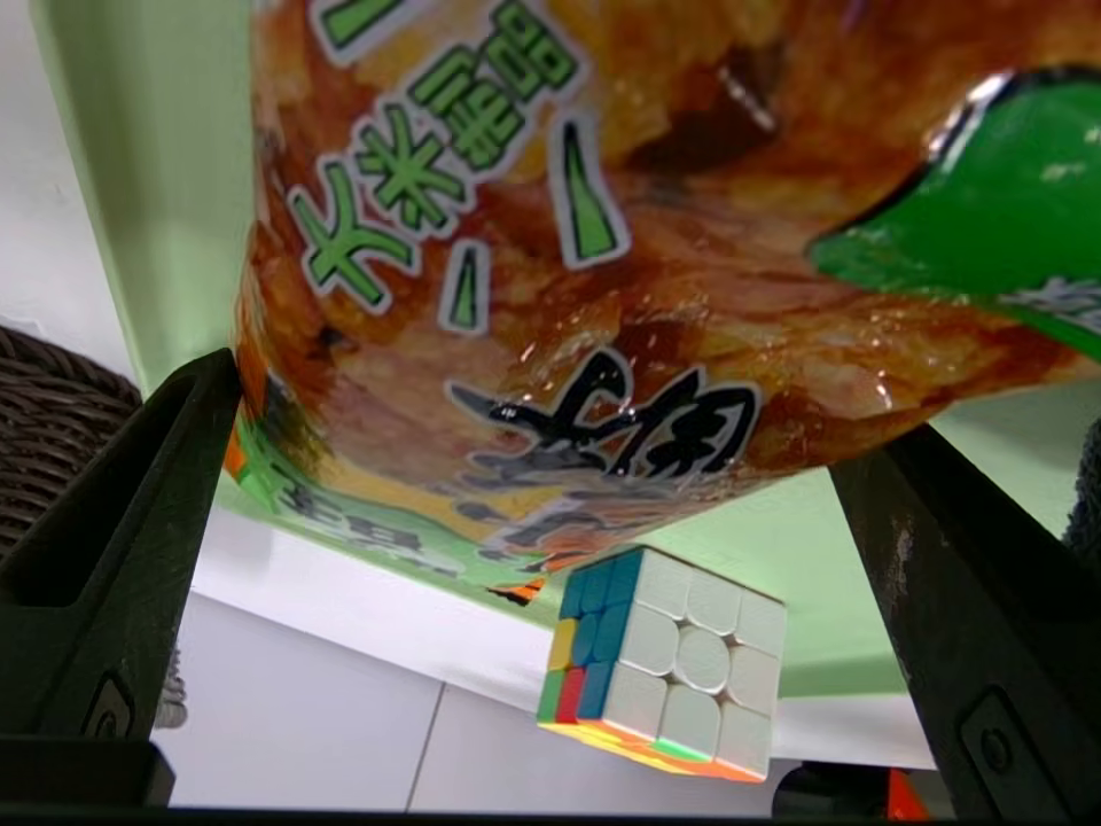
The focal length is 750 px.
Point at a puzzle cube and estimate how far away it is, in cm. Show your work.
Position in the image: (668, 638)
Edges: (553, 636), (776, 684)
Size in the image = √((776 - 553)² + (684 - 636)²) = 228 px
Physical size ≈ 7.4 cm
Depth = focal length × physical size / size in the image = 750 × 7.4 / 228 = 24.3 cm
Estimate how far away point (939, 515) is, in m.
0.08
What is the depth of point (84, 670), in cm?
6.9
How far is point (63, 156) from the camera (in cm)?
15.4
